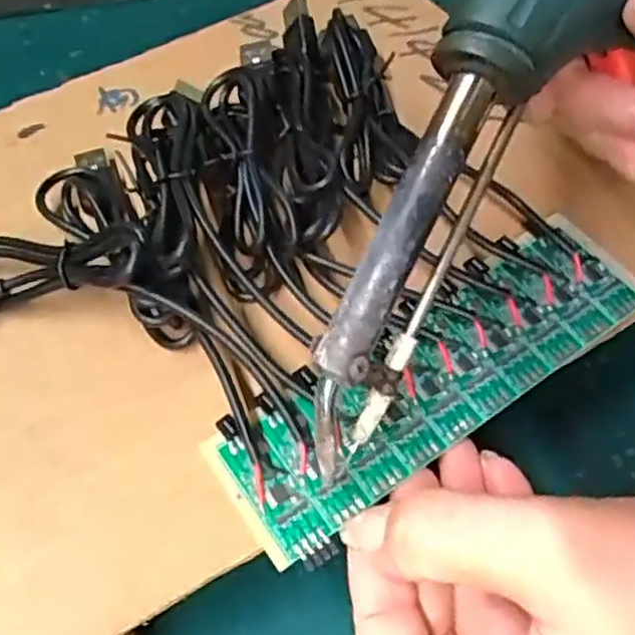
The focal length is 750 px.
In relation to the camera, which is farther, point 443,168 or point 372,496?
point 372,496

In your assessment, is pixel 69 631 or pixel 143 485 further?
pixel 143 485

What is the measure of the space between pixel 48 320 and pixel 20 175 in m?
0.07

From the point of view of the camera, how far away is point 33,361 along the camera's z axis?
23.2 centimetres

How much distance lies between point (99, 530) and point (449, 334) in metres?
0.12

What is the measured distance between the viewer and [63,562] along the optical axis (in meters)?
0.20

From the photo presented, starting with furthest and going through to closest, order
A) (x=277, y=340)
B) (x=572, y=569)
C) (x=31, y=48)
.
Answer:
(x=31, y=48) → (x=277, y=340) → (x=572, y=569)

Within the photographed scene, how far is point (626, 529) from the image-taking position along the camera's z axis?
0.520 feet

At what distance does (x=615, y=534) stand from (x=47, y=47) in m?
0.35

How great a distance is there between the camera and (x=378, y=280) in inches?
7.23

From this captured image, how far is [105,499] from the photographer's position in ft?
0.69

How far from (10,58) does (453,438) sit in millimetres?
300

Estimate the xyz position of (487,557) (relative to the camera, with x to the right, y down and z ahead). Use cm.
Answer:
(3.6, 5.1, 16.5)

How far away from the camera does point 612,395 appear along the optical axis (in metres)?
0.26

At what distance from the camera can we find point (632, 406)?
259mm

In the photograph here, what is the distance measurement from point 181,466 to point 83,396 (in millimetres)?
39

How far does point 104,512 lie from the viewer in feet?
0.68

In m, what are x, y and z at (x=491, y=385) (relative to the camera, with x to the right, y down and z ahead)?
(0.051, 0.020, 0.223)

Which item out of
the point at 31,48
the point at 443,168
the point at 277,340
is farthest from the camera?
the point at 31,48

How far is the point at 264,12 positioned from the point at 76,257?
0.543 ft

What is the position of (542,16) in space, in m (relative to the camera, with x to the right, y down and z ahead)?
(0.053, -0.072, 0.177)

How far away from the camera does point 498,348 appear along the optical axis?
23.0cm
